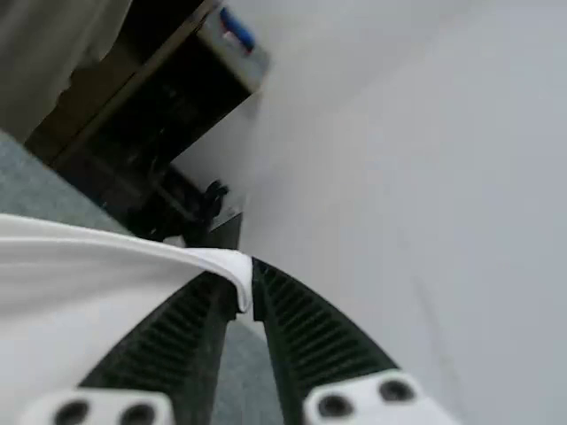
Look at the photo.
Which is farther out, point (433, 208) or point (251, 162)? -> Point (251, 162).
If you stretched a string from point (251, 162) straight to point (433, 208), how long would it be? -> Approximately 65.3 cm.
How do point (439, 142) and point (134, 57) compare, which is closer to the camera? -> Point (439, 142).
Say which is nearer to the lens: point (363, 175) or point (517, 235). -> Point (517, 235).
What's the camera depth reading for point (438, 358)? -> Approximately 51.8 cm.
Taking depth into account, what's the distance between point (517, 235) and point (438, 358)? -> Approximately 19.1 cm.
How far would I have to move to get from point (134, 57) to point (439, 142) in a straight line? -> Approximately 96.3 cm.
